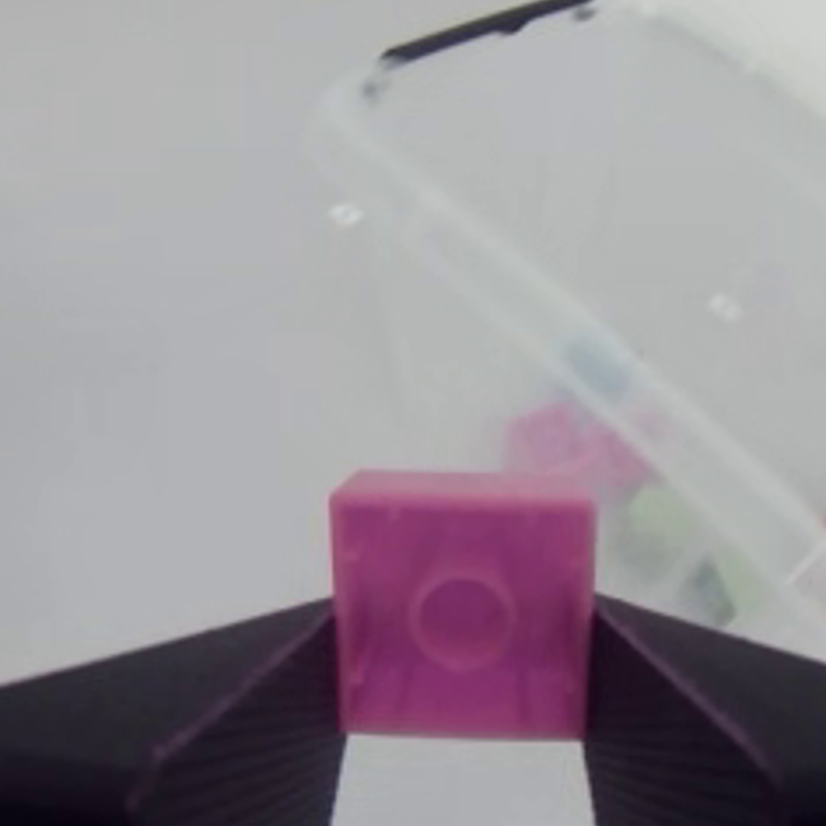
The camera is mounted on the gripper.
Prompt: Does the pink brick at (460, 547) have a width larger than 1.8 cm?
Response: yes

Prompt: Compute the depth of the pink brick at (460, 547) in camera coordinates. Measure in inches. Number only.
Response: 3.6

